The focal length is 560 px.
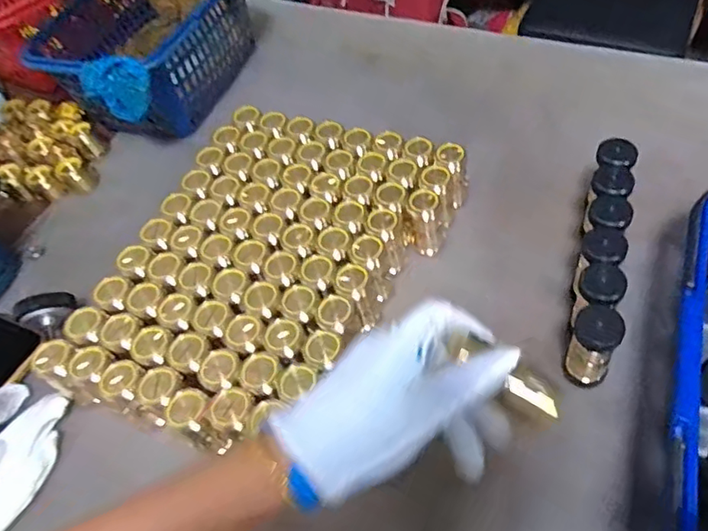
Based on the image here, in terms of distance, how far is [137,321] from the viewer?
475 millimetres

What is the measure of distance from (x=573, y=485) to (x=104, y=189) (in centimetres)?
55.1

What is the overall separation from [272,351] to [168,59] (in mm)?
351

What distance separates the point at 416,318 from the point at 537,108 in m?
0.438

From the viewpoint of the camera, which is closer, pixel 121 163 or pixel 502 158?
pixel 502 158

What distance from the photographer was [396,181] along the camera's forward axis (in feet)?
1.700

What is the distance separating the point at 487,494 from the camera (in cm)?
38.7

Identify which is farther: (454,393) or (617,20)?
(617,20)

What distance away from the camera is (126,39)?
2.563 ft

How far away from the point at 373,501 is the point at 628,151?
1.186 feet

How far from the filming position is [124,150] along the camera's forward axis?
2.243ft

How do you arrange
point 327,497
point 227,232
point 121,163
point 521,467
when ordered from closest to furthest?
point 327,497, point 521,467, point 227,232, point 121,163

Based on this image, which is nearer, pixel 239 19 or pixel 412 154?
pixel 412 154

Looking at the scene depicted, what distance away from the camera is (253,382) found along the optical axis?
1.378 feet

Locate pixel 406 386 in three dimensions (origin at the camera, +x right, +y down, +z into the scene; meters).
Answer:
(0.027, 0.061, 0.280)

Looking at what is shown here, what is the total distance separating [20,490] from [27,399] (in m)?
0.080

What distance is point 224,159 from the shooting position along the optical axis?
22.19 inches

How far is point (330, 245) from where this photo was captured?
1.584 ft

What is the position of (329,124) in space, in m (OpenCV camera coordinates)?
(-0.022, -0.142, 0.572)

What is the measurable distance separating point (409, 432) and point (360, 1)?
144.6cm

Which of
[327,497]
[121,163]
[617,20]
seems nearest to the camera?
[327,497]

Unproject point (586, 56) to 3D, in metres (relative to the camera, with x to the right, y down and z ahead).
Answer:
(0.280, -0.251, 0.636)

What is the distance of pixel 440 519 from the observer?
0.383m
